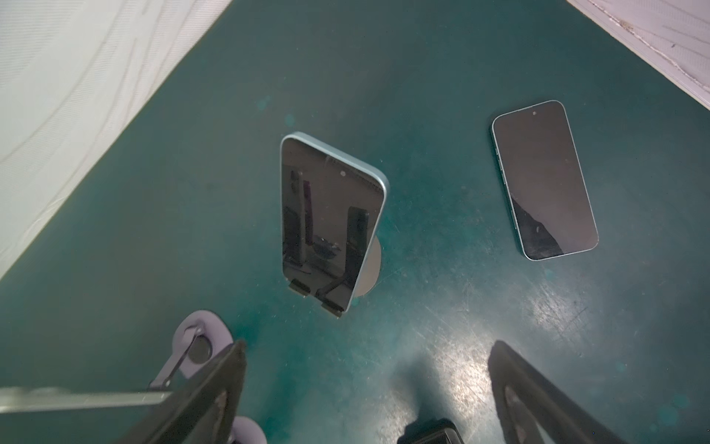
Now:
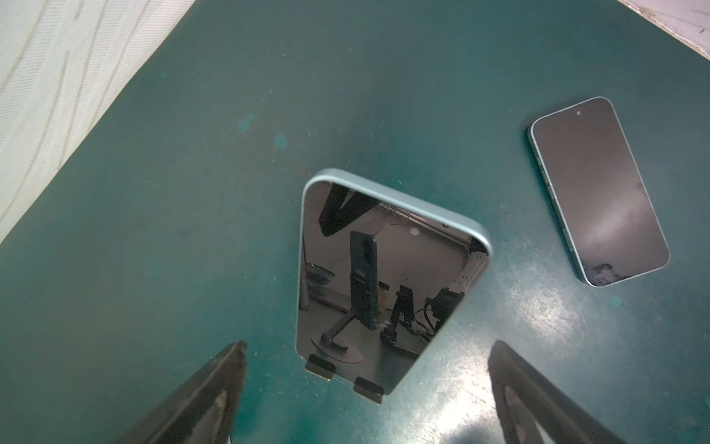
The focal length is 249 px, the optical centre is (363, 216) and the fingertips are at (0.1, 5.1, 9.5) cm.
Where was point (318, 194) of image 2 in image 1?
[291, 149]
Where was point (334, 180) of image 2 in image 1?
[297, 138]
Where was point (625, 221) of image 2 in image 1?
[563, 208]
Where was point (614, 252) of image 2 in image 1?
[551, 233]
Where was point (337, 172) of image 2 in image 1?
[302, 135]
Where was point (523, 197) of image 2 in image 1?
[482, 181]
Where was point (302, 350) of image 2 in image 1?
[287, 274]
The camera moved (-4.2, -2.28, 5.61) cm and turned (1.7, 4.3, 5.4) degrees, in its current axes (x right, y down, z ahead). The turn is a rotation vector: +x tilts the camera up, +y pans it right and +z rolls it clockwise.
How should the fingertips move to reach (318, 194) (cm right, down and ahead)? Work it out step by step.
Same point in image 1: (291, 149)
Lens distortion: small
With the camera's turn undone = (291, 149) rotated by (-1.7, -4.3, -5.4) degrees = (265, 163)
Parallax in x = 265 - 318 = -53 px
Pixels from centre = 265 - 363 = -98 px
Depth = (focal length * move right - pixels from centre * move ahead) / parallax = (249 * (-4.2) - (-98) * 5.61) / (-53) = (-1045.8 - (-549.78)) / (-53) = -496.02 / (-53) = 9.4 cm
Right of the camera = (x - centre x) * depth / focal length = (318 - 363) * 9.4 / 249 = -1.7 cm
Down from the camera = (y - centre y) * depth / focal length = (194 - 216) * 9.4 / 249 = -0.8 cm
Offset = (right, down, depth) - fingertips = (-1.7, -0.8, 9.4) - (0.1, 5.1, 9.5) = (-1.8, -5.9, -0.1) cm
Is that point where the fingertips would close? no
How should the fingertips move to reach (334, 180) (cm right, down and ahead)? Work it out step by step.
Same point in image 1: (297, 138)
Lens distortion: small
With the camera's turn undone = (297, 138) rotated by (-1.7, -4.3, -5.4) degrees = (270, 152)
Parallax in x = 270 - 334 = -64 px
Pixels from centre = 270 - 363 = -93 px
Depth = (focal length * move right - pixels from centre * move ahead) / parallax = (249 * (-4.2) - (-93) * 5.61) / (-64) = (-1045.8 - (-521.73)) / (-64) = -524.07 / (-64) = 8.2 cm
Right of the camera = (x - centre x) * depth / focal length = (334 - 363) * 8.2 / 249 = -1.0 cm
Down from the camera = (y - centre y) * depth / focal length = (180 - 216) * 8.2 / 249 = -1.2 cm
Offset = (right, down, depth) - fingertips = (-1.0, -1.2, 8.2) - (0.1, 5.1, 9.5) = (-1.1, -6.3, -1.3) cm
Is that point where the fingertips would close? no
